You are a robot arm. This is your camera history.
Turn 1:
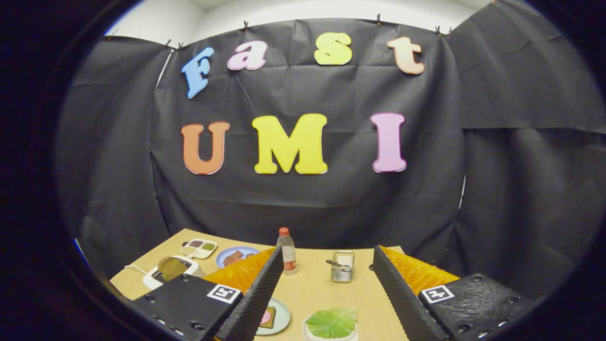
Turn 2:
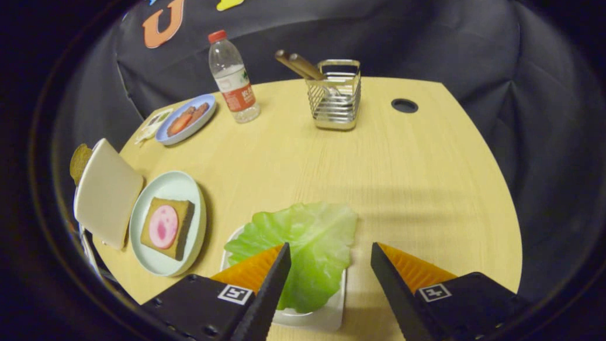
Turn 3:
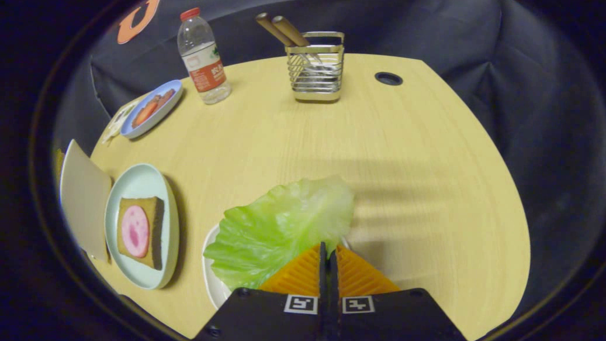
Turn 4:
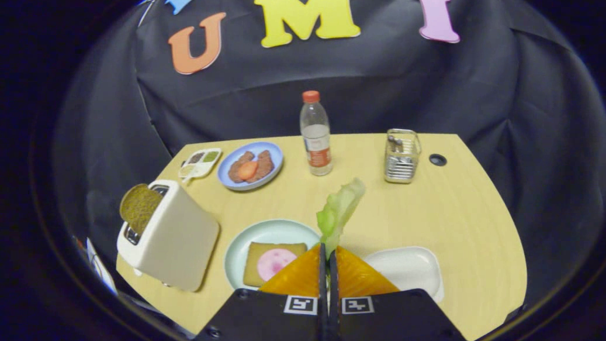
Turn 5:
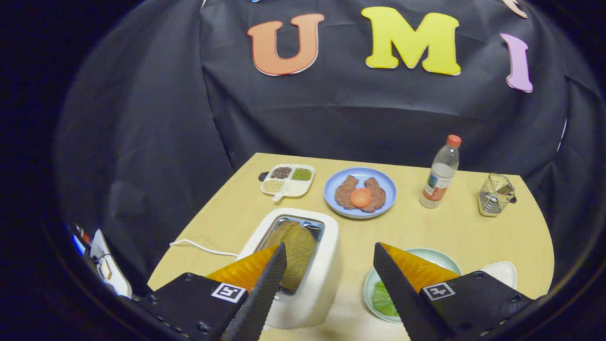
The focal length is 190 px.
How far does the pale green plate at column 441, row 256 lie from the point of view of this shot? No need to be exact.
267 millimeters

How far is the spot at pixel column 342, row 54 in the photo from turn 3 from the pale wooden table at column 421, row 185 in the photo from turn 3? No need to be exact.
209 millimeters

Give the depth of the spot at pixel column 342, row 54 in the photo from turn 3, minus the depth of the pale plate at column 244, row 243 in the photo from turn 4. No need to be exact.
-141 millimeters

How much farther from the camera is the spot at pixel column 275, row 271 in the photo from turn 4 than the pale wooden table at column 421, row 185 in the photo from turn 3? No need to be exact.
100 millimeters

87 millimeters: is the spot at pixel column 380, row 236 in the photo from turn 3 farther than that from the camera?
yep

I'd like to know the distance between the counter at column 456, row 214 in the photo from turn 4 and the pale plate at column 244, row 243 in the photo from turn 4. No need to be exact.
447 millimeters

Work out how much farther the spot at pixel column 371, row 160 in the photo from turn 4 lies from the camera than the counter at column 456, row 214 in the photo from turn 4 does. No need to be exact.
198 millimeters

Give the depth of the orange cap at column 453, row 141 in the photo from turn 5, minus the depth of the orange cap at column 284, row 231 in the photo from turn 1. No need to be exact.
-278 millimeters

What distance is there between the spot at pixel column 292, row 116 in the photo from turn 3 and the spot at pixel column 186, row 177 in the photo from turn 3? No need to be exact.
179 millimeters

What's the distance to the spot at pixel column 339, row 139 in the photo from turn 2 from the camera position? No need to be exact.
292 millimeters

